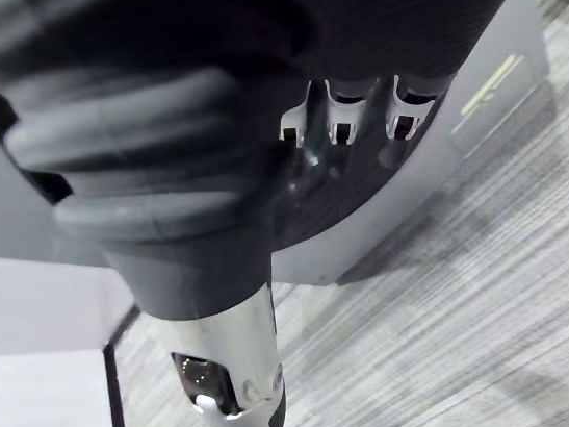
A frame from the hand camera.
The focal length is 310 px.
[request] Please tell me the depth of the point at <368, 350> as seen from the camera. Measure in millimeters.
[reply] 654mm from the camera.
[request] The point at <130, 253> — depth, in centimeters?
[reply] Depth: 6.1cm.
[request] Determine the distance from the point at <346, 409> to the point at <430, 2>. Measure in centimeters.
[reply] Around 76.6cm, point to point.
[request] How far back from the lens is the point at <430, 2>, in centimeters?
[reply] Depth: 6.4cm.
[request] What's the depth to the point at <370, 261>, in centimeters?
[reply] Approximately 69.4cm.
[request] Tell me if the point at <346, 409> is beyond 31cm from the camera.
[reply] yep
